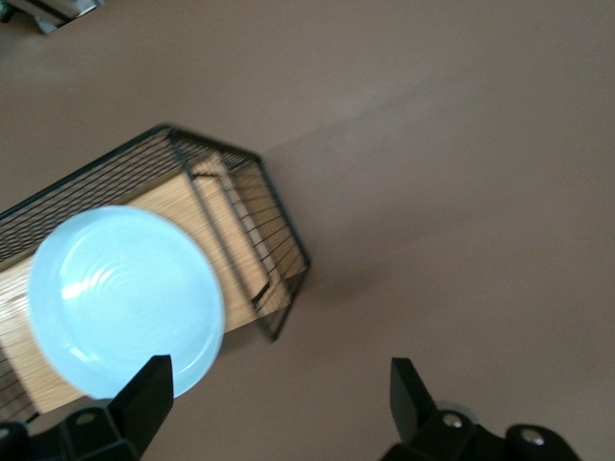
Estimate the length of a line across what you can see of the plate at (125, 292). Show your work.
True size ≈ 17.3 cm
Edges: (29, 304), (222, 299)
Size in the image = √((222 - 29)² + (304 - 299)²) = 193 px
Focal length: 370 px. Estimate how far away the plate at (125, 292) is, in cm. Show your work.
Depth = focal length × true size / size in the image = 370 × 17.3 / 193 = 33.2 cm
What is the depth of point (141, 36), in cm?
47.5
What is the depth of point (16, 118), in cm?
50.8
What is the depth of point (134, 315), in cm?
33.2
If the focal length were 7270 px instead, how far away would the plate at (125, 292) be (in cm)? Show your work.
Depth = focal length × true size / size in the image = 7270 × 17.3 / 193 = 651.7 cm
